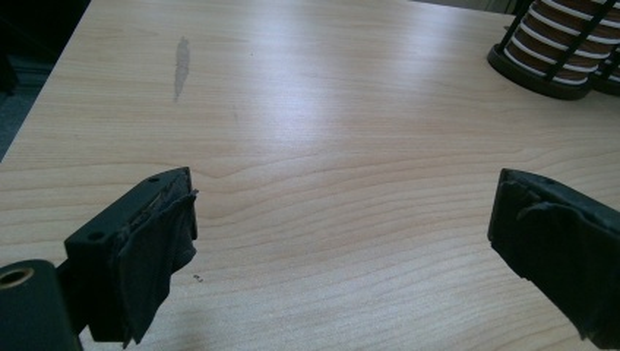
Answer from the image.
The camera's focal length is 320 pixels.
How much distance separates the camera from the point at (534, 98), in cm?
30.8cm
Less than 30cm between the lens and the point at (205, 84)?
yes
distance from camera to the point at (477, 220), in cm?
17.3cm
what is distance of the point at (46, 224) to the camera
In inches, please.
5.0in
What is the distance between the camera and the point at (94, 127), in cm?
17.0cm
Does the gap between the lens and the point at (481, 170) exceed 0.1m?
yes
